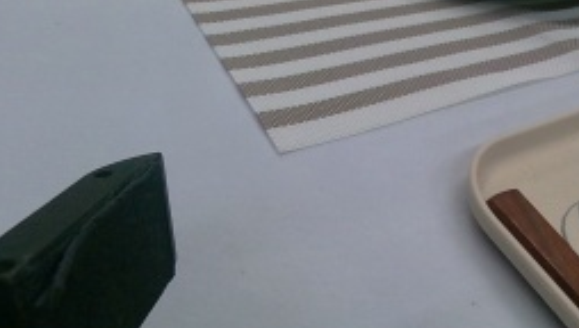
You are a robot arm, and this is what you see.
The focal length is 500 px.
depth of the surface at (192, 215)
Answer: I'd estimate 0.182 m.
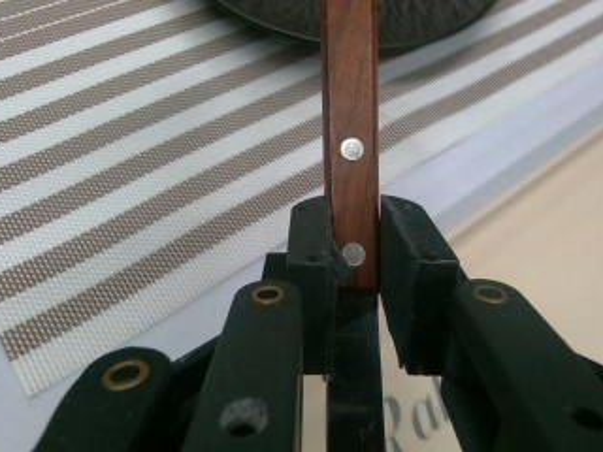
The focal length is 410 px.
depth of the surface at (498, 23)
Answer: I'd estimate 0.244 m.
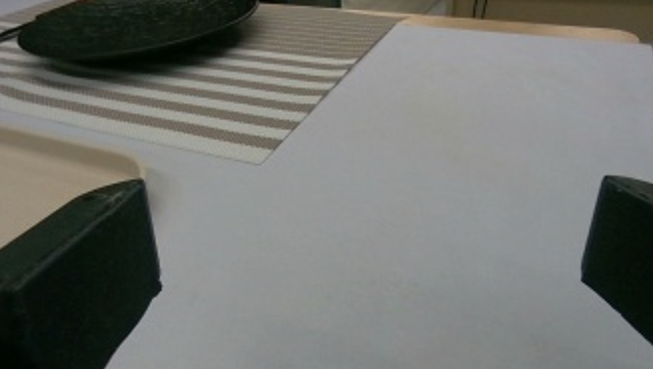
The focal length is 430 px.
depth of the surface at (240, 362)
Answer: I'd estimate 0.145 m.
